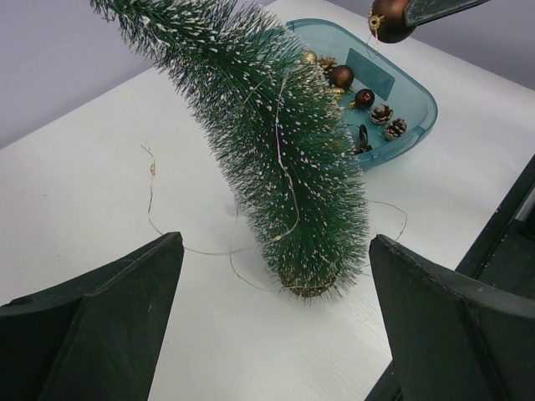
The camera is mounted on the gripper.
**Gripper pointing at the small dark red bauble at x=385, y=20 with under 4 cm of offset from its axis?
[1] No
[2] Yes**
1

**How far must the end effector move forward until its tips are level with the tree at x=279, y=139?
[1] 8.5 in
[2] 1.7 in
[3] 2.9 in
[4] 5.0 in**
3

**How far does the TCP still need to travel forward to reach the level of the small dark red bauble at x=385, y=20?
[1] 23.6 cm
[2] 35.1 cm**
1

